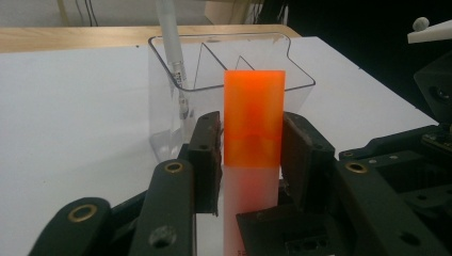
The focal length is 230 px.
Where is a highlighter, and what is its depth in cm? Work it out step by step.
Pixel: (253, 86)
Edges: (224, 162), (279, 163)
Size in pixels = sqrt((279 - 224)^2 + (163 - 162)^2) = 55 px
Real size: about 2.1 cm
Depth = focal length * real size / size in pixels = 230 * 2.1 / 55 = 8.8 cm
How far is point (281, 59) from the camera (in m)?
0.221
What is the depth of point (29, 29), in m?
0.334
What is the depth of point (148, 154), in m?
0.213
